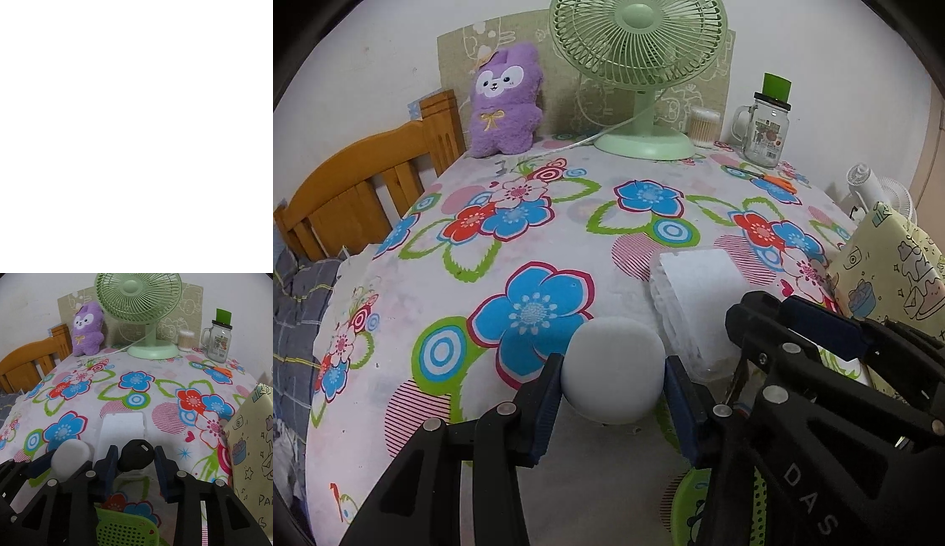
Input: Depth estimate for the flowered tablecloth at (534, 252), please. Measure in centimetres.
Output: 19.6 cm.
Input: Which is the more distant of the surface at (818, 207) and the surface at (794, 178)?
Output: The more distant is the surface at (794, 178).
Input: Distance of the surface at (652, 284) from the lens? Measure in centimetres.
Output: It's roughly 16.1 cm from the lens.
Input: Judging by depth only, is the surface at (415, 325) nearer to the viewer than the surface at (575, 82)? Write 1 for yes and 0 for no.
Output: 1
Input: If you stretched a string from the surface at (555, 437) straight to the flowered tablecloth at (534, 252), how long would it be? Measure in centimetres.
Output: The distance is about 13.8 cm.
